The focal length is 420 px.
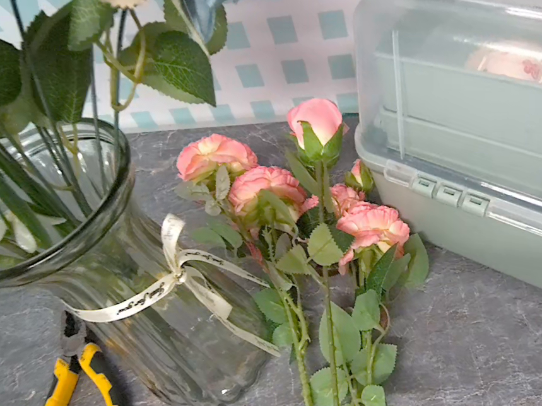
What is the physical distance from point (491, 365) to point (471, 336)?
0.03m

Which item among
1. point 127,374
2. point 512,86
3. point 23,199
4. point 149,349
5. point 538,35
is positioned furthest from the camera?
point 127,374

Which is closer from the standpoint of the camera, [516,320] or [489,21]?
[489,21]

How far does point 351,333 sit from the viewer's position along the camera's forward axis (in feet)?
1.11

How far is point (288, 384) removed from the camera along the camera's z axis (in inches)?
14.19

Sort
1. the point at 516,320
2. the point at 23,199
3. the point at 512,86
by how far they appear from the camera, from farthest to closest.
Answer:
1. the point at 516,320
2. the point at 23,199
3. the point at 512,86

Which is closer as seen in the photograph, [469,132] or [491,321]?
[469,132]

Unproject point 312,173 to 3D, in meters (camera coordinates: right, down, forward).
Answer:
(0.043, -0.026, 0.415)

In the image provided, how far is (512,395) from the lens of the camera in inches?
11.20

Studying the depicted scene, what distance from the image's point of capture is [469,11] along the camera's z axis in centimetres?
23.2

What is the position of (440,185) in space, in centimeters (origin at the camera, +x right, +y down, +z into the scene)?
(12.3, -1.3, 29.1)

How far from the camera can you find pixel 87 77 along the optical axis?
0.852 feet

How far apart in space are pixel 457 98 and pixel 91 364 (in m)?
0.38

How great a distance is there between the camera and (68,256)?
228mm

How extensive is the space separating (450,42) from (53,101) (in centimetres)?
21.4

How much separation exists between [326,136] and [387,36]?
140 mm

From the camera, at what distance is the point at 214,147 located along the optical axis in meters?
0.46

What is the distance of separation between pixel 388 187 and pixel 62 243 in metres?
0.23

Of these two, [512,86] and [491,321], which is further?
[491,321]

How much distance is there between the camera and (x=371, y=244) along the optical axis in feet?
1.15

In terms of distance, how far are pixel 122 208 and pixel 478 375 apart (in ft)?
0.91

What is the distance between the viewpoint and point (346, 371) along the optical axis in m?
0.32

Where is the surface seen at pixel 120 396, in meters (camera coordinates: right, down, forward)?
(-0.127, 0.160, 0.400)
